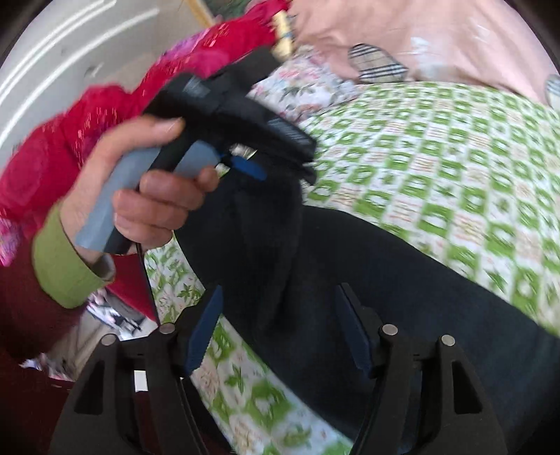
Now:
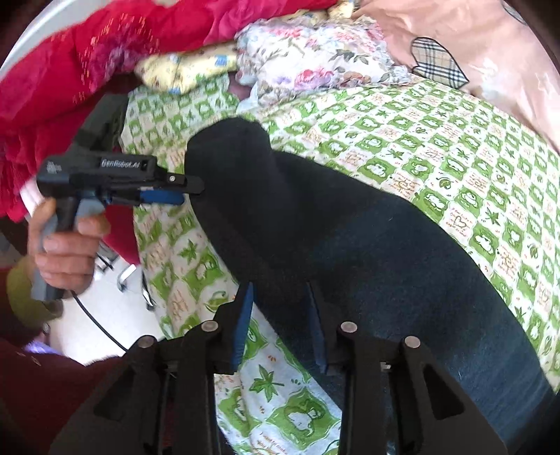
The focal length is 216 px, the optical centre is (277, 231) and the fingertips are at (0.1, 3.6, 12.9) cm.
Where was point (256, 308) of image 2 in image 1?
[223, 316]
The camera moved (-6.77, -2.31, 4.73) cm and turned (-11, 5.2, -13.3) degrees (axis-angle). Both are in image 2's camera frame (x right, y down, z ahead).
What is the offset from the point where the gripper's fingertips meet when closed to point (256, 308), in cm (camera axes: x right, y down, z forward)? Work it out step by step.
Same point in image 1: (223, 316)
Lens distortion: too large to triangulate
Depth ≈ 16.3 cm
Right of the camera ≈ -1.6 cm
Down from the camera ≈ 6.2 cm
Offset = (right, down, depth) - fingertips = (-1.6, 6.2, 16.3) - (0.1, 3.6, 12.9) = (-1.7, 2.6, 3.4) cm
Is that point where the fingertips would close? no
